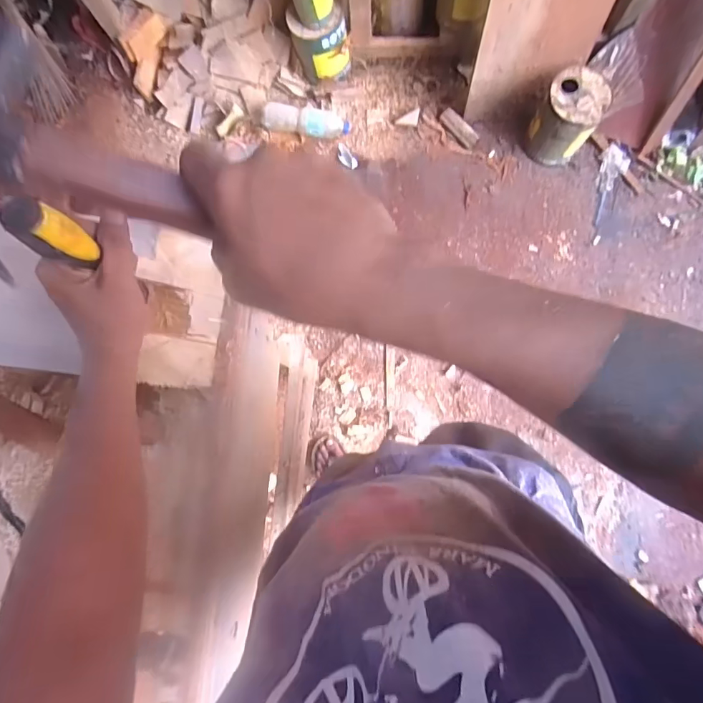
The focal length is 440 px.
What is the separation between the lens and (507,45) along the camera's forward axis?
1197 mm

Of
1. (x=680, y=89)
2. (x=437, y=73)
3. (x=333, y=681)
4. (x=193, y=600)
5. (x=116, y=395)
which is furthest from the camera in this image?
(x=437, y=73)

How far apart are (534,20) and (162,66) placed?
3.884 feet

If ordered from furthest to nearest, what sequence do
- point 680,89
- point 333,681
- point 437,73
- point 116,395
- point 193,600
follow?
point 437,73 > point 680,89 > point 193,600 > point 116,395 > point 333,681

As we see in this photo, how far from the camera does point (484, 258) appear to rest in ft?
4.485

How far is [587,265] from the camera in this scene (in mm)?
1359

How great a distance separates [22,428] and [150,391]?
0.178m

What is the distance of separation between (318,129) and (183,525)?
131.6 cm

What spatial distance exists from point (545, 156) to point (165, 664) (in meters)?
1.545

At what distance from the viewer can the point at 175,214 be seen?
0.229 meters

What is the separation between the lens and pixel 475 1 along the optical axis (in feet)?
4.066

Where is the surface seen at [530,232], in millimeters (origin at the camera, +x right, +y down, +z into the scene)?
(572, -380, 1391)

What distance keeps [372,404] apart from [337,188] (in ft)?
3.714

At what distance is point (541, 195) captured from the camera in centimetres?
139.8

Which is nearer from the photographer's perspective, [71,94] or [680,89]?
[680,89]

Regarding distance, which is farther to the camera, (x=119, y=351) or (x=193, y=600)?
(x=193, y=600)

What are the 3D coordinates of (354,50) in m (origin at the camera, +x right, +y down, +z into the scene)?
(0.008, -0.968, 1.403)

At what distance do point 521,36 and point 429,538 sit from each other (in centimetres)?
137.1

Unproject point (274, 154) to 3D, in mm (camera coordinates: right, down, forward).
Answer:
(-36, -93, 206)

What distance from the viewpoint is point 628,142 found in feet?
4.617

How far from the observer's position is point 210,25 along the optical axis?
1.425 metres

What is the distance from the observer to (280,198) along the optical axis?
200mm
